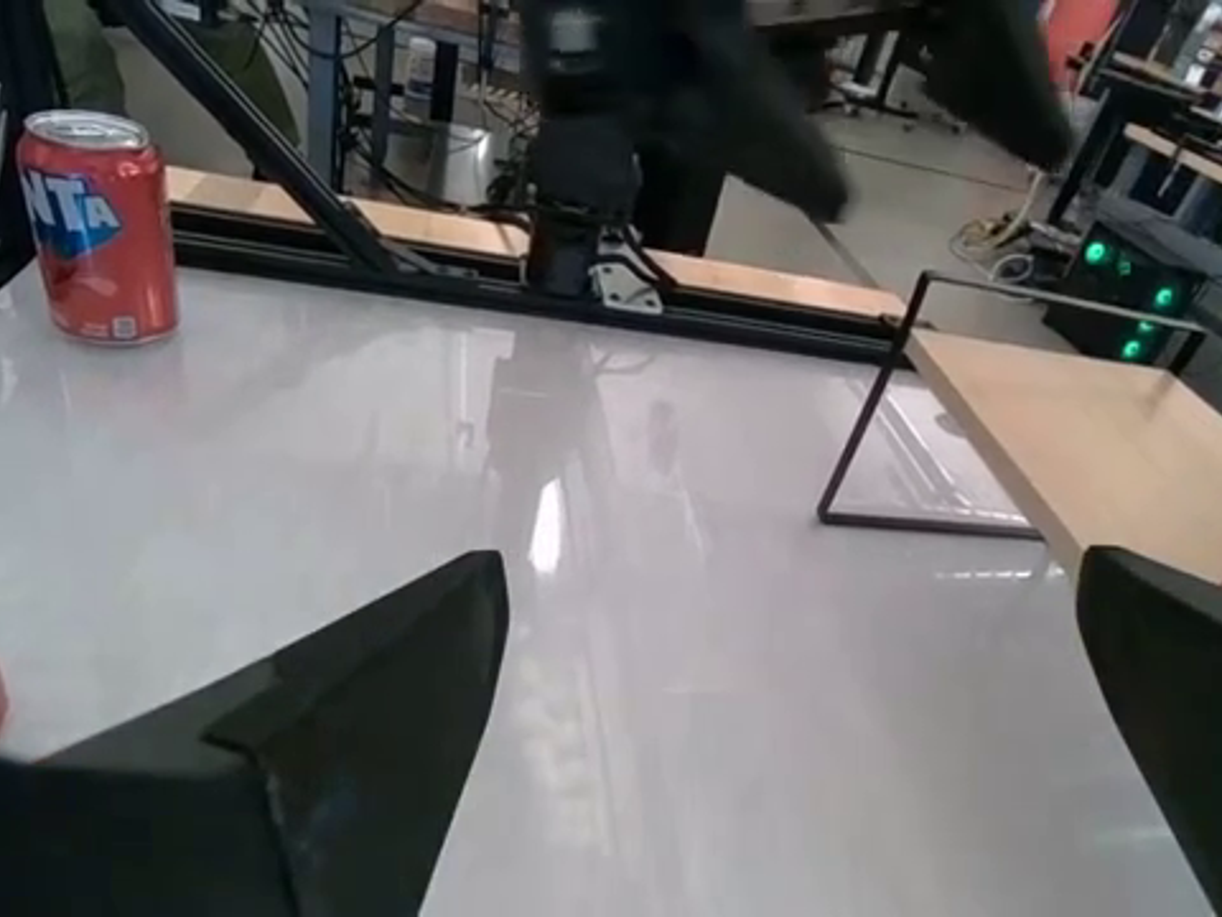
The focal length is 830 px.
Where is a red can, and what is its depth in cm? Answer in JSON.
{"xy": [87, 154], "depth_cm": 43.8}
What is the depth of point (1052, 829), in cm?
39.7
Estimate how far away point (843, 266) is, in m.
3.395
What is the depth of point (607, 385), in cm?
61.9
